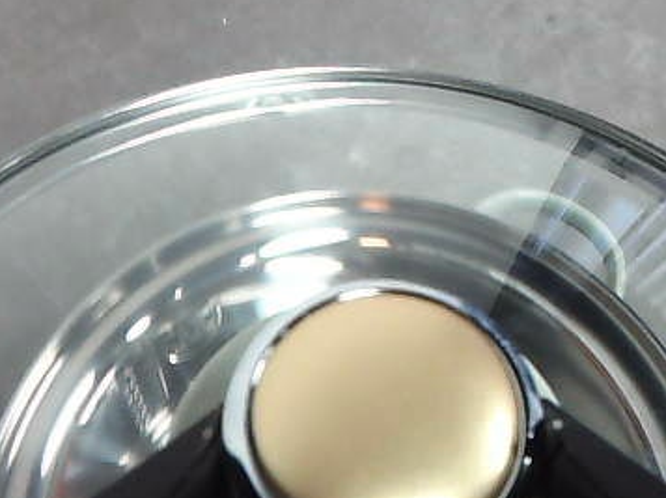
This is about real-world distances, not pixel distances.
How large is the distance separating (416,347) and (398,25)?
1.687 ft

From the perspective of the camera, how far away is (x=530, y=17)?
0.61 m

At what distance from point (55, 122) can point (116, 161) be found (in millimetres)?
357

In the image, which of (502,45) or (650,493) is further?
(502,45)

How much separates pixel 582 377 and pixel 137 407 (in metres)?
0.10

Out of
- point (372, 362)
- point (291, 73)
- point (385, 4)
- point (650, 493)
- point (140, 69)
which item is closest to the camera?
point (650, 493)

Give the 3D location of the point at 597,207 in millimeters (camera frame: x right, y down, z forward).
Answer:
(66, -10, 208)

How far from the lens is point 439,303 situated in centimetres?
12.2

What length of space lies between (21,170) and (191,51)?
396 mm

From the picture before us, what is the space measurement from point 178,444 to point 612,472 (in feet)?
0.19

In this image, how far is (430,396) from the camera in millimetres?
113

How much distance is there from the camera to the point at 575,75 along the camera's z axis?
577 millimetres

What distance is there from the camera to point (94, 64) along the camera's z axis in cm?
56.8

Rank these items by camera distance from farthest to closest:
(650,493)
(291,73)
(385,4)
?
(385,4) > (291,73) > (650,493)

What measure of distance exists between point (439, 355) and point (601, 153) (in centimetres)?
11.4

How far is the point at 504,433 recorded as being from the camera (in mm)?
110

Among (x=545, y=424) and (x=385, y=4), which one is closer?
(x=545, y=424)

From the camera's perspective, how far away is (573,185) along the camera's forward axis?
0.21 meters

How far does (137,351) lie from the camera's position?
200mm

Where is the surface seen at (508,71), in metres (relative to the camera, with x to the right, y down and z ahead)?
(0.120, -0.122, 0.577)

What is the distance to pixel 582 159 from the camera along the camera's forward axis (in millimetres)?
212

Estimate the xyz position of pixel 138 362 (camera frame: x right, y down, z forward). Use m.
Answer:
(-0.045, 0.026, 0.199)
